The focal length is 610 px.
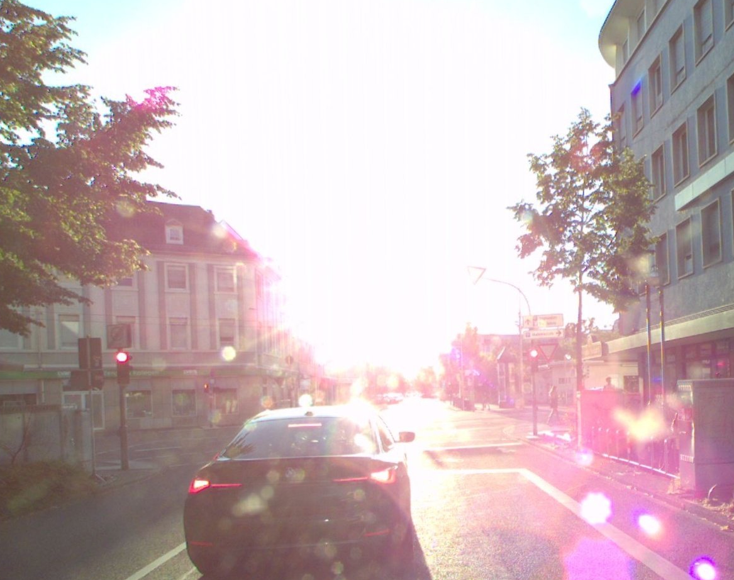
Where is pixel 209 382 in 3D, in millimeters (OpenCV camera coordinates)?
(-9270, 5861, 40295)

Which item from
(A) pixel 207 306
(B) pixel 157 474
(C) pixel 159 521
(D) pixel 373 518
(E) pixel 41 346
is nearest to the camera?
(D) pixel 373 518

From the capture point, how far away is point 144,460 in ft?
65.6

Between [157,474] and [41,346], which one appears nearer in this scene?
[157,474]

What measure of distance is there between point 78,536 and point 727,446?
8.64 meters

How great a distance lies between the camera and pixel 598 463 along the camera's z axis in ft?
37.5

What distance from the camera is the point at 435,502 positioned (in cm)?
827

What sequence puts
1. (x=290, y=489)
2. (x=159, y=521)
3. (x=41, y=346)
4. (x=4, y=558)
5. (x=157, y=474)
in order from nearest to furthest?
(x=290, y=489) → (x=4, y=558) → (x=159, y=521) → (x=157, y=474) → (x=41, y=346)

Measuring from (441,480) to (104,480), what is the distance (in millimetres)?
7225

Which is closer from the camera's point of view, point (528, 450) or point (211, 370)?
point (528, 450)

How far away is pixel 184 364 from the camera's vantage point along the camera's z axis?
42279mm

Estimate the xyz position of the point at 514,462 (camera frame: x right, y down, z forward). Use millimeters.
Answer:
(3386, 3849, 13168)

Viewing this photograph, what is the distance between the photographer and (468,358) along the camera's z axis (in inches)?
2328

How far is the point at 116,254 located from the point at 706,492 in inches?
410

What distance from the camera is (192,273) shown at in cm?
4345

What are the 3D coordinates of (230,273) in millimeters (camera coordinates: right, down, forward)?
(-8536, -790, 44413)

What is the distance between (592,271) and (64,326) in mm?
34522

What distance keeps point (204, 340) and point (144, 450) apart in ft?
65.4

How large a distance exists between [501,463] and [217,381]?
106 ft

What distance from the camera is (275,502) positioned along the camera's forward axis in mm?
4738

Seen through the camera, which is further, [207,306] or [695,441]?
[207,306]

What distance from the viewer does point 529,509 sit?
740 cm

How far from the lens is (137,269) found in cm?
1171
